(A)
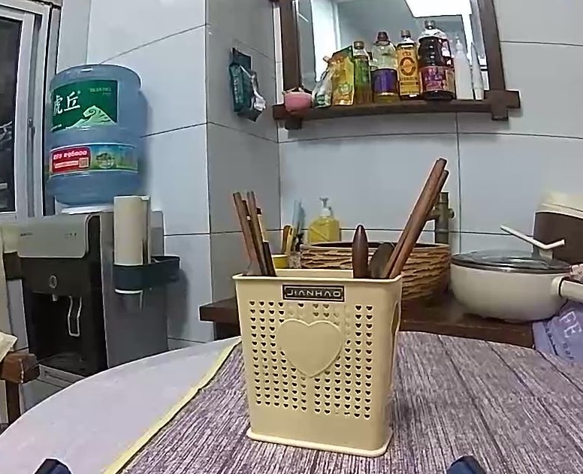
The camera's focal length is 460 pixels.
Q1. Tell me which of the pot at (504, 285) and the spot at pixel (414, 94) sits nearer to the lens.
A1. the pot at (504, 285)

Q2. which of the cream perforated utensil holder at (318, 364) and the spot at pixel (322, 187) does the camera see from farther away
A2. the spot at pixel (322, 187)

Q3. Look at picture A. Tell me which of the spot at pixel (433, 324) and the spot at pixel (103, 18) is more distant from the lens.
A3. the spot at pixel (103, 18)

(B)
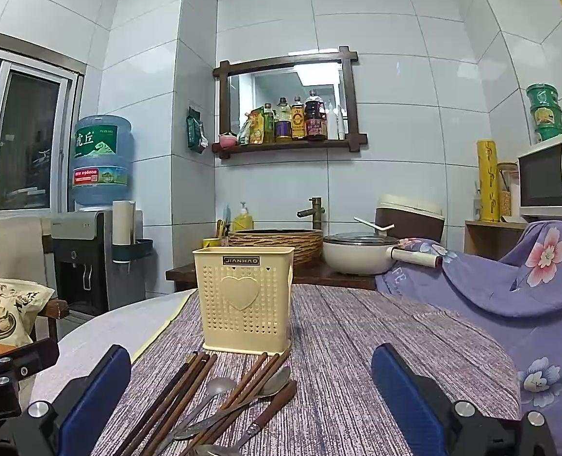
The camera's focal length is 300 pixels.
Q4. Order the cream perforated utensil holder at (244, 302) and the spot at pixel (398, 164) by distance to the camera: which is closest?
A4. the cream perforated utensil holder at (244, 302)

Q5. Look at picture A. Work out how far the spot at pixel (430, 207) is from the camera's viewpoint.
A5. 401 millimetres

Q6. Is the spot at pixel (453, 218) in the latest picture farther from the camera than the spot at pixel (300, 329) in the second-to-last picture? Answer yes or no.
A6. yes

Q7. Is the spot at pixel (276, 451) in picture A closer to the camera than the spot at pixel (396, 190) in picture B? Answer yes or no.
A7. yes

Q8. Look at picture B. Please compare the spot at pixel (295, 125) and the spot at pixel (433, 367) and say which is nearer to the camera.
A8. the spot at pixel (433, 367)

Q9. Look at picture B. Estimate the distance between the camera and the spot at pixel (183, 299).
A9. 677 millimetres

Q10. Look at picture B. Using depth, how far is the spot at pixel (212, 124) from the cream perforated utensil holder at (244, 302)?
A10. 1336 millimetres

